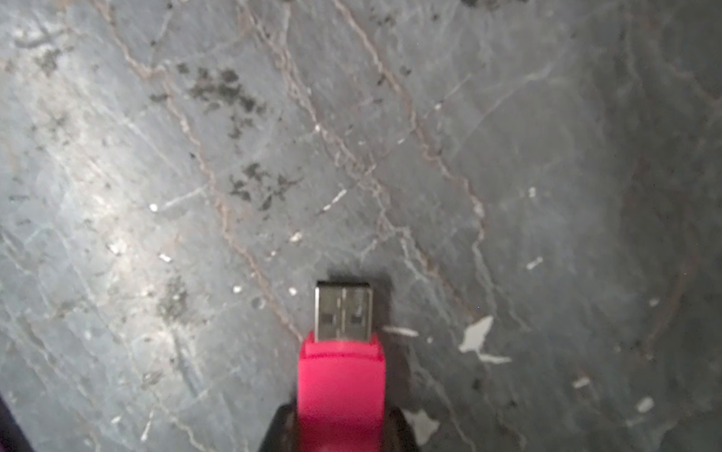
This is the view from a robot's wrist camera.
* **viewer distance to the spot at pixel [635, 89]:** 8.5 centimetres.
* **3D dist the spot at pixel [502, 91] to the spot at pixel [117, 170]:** 8.4 centimetres.
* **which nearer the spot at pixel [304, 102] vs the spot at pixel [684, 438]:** The spot at pixel [304, 102].
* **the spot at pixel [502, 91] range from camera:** 8.4 centimetres.
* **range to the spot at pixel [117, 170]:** 8.7 centimetres.
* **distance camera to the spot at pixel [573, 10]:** 8.1 centimetres.
